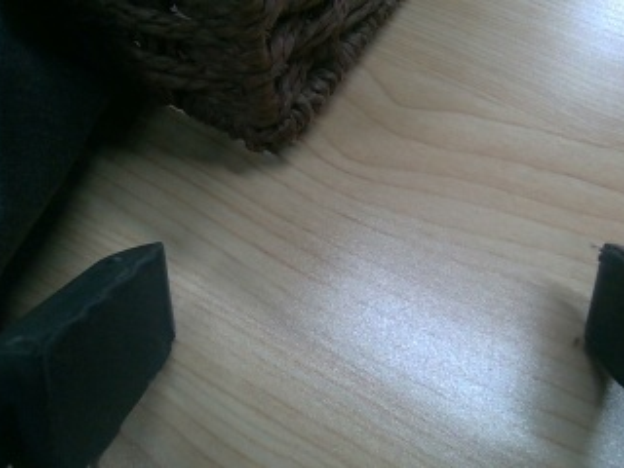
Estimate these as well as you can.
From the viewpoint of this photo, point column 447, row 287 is 10.2 cm away.
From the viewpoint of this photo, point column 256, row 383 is 9.6 cm away.
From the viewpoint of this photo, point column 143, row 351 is 7.7 cm away.
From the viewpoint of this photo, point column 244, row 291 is 10.5 cm away.
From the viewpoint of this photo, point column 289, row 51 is 9.6 cm away.
